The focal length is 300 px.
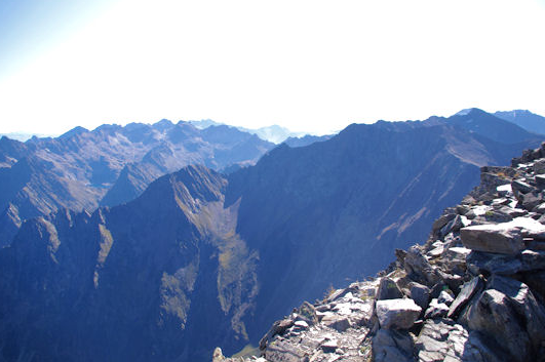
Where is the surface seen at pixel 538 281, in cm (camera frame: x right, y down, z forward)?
(1145, 435, 1272)

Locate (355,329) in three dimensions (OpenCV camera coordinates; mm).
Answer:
(5603, 10016, 19630)

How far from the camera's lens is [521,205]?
65.9 feet

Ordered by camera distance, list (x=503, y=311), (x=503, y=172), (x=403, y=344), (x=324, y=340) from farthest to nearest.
(x=503, y=172) > (x=324, y=340) > (x=403, y=344) > (x=503, y=311)

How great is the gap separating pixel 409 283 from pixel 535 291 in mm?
6255

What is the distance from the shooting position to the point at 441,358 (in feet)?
39.9

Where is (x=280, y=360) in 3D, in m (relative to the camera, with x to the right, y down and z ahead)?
(0.51, 10.71, 17.30)

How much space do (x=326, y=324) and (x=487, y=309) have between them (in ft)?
38.3

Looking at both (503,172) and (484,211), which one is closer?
(484,211)

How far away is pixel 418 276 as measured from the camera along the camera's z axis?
18.5m

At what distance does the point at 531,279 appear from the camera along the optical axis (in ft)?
42.4

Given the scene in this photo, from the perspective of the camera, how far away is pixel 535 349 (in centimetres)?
1117

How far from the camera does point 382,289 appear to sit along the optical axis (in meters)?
17.3

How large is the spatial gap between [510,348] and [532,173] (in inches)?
928

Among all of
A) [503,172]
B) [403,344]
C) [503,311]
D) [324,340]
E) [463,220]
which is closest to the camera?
[503,311]

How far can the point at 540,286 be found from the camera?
12.7 m

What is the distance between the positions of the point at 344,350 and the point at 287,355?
3388mm

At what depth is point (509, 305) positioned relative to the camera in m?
11.6

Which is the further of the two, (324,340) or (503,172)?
(503,172)

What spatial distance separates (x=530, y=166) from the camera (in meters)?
30.8

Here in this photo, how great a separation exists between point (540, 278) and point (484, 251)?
2181 mm

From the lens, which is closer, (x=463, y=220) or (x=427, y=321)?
(x=427, y=321)

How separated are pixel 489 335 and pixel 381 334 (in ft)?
14.9
